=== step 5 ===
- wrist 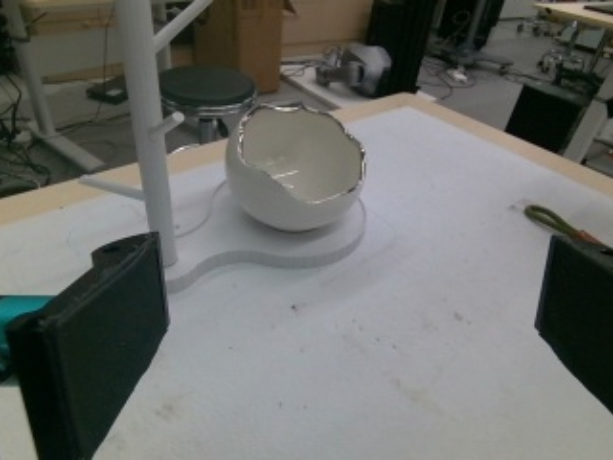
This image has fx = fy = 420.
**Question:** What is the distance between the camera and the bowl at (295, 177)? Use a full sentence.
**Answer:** From where the picture was taken, the bowl at (295, 177) is about 45 cm away.

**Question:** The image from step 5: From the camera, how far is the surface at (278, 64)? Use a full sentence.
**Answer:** Measured from the camera, the surface at (278, 64) is 242 cm away.

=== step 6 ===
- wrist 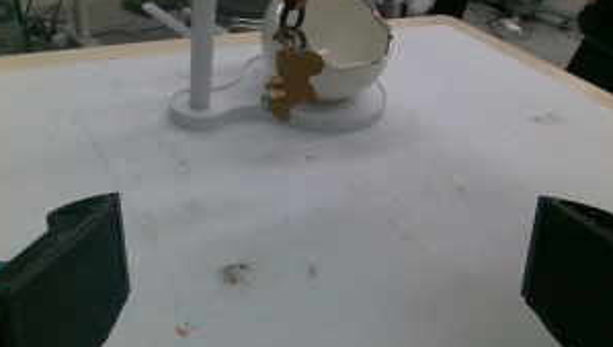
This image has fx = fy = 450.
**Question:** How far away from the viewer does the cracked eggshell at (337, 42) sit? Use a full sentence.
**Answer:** The image puts the cracked eggshell at (337, 42) at a depth of 52 cm.

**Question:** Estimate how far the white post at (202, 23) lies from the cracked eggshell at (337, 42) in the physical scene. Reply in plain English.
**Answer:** Straight-line distance, the cracked eggshell at (337, 42) to the white post at (202, 23): 18 cm.

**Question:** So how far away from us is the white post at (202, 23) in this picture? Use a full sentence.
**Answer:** The camera depth at the white post at (202, 23) is 39 cm.

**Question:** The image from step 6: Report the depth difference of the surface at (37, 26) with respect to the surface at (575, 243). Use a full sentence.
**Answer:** The depth gap between the surface at (575, 243) and the farther surface at (37, 26) is 178 cm.

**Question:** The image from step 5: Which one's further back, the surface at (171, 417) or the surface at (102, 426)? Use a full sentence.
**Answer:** Of the surface at (171, 417) and the surface at (102, 426), the more distant from the viewpoint is the surface at (171, 417).

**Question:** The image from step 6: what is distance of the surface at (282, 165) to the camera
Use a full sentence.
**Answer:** The z-distance from the camera to the surface at (282, 165) is 41 cm.

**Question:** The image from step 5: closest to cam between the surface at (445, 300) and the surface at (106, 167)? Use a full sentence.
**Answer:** Out of the surface at (445, 300) and the surface at (106, 167), closest to the camera is the surface at (445, 300).

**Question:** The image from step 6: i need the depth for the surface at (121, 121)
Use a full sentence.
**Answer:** From the look of it, the surface at (121, 121) is 42 cm from the camera.

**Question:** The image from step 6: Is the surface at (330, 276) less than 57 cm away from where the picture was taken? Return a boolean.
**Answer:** True

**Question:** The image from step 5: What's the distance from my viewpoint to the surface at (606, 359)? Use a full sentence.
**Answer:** Relative to the camera, the surface at (606, 359) sits at a depth of 7 cm.

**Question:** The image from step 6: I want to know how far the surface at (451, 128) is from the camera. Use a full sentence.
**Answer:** Seen from the camera, the surface at (451, 128) lies at a depth of 53 cm.

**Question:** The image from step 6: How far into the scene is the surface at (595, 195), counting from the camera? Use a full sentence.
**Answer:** Measured from the camera, the surface at (595, 195) is 47 cm away.

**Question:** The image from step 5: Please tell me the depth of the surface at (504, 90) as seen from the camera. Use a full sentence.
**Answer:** The estimated depth of the surface at (504, 90) from the camera is 301 cm.

